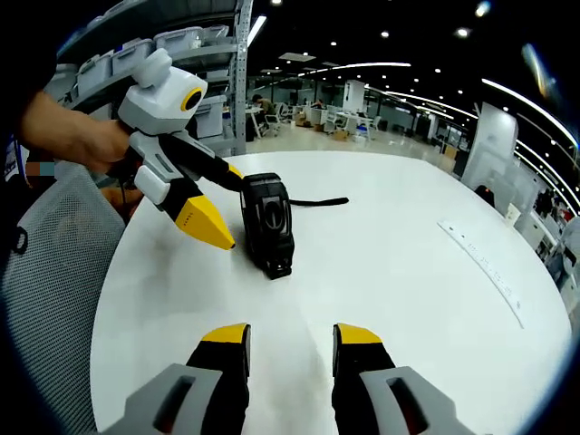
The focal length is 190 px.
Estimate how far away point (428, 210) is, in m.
0.35
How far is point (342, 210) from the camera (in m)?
0.32
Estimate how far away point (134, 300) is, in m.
0.15
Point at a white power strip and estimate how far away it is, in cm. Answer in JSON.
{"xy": [448, 227], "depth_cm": 30.4}
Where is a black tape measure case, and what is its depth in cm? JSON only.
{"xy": [266, 213], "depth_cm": 18.7}
